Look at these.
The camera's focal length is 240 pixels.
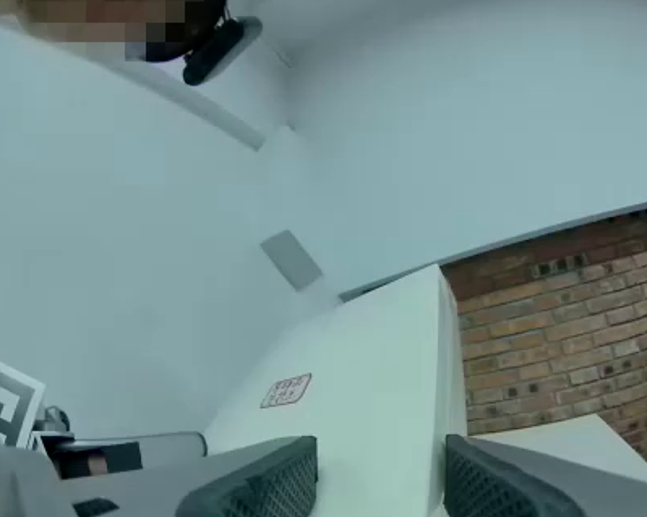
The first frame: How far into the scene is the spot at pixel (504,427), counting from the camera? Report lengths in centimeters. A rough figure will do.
61
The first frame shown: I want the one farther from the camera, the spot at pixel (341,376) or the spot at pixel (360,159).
spot at pixel (360,159)
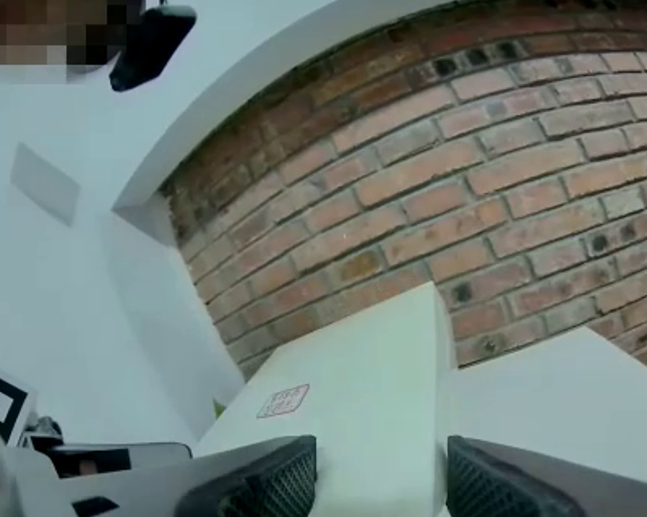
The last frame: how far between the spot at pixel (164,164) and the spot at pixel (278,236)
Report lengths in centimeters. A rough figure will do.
33
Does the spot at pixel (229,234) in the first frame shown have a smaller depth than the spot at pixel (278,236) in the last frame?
No
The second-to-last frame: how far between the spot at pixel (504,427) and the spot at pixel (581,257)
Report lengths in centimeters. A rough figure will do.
72
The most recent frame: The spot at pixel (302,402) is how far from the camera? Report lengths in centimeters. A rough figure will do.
14
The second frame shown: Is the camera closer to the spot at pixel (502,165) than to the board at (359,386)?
No
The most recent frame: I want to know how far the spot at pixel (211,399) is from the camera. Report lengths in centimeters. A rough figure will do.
55
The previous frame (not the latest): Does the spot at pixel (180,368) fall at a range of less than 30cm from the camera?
No
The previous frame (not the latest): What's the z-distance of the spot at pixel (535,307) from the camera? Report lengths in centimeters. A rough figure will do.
67
